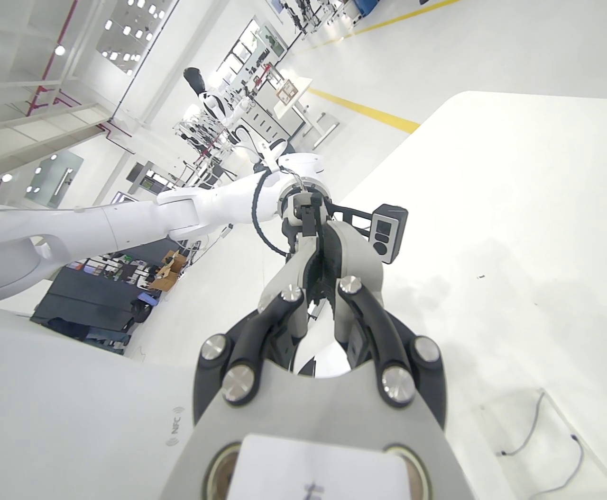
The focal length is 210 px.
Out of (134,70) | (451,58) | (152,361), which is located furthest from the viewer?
(134,70)

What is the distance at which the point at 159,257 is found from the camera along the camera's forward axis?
4.162 m

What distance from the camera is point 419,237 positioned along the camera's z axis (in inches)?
19.60

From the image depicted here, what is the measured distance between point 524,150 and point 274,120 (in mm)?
3609

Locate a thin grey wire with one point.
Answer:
(535, 422)

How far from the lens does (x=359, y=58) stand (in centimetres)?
333.0

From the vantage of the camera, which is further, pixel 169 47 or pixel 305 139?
pixel 169 47

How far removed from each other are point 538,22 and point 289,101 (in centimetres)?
217.6

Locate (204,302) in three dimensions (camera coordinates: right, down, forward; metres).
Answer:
(-1.577, 0.928, 2.820)

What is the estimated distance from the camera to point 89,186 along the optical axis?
522.9 centimetres

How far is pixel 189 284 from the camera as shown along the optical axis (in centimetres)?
361.1

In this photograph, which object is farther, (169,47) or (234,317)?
(169,47)

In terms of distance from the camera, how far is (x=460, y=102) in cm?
61.4

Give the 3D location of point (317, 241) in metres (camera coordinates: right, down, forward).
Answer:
(-0.003, 0.004, 0.121)

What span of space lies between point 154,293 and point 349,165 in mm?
4661

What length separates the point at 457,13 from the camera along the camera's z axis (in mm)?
2074

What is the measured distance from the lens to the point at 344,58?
3813 mm

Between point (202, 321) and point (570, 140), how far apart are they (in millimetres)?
3148
